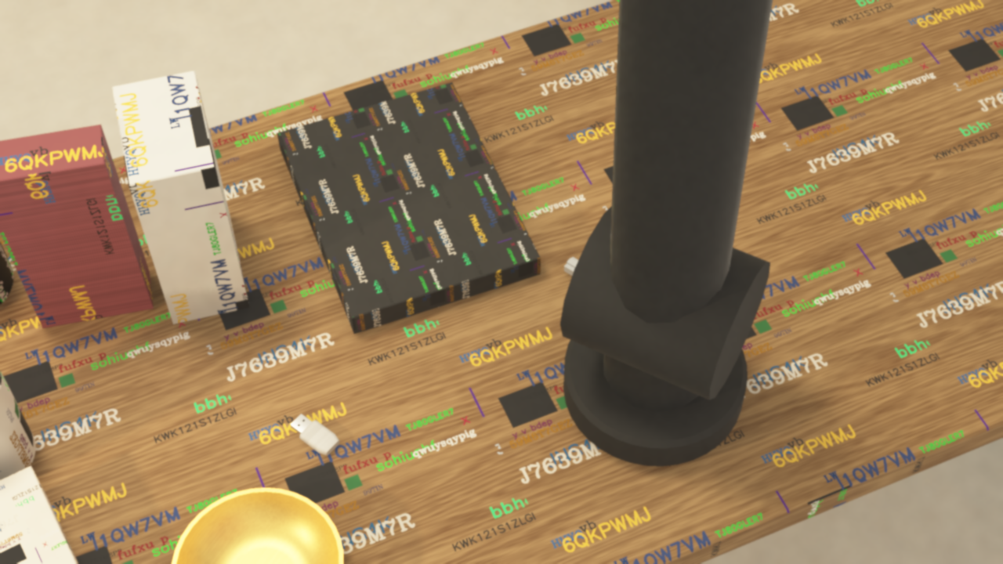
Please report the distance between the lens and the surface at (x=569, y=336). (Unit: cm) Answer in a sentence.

Relative to the camera, the surface at (x=569, y=336) sits at a depth of 107.8 centimeters.

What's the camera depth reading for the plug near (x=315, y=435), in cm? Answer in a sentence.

The camera is separated from the plug near (x=315, y=435) by 114.3 centimeters.

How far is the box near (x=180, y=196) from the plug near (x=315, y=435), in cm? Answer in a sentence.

The distance from the box near (x=180, y=196) to the plug near (x=315, y=435) is 20.3 centimeters.

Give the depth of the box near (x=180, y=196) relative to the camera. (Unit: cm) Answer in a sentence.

From the viewpoint of this photo, the box near (x=180, y=196) is 109.1 centimeters away.

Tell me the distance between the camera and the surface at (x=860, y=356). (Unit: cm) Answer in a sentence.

The surface at (x=860, y=356) sits 118.9 centimeters from the camera.

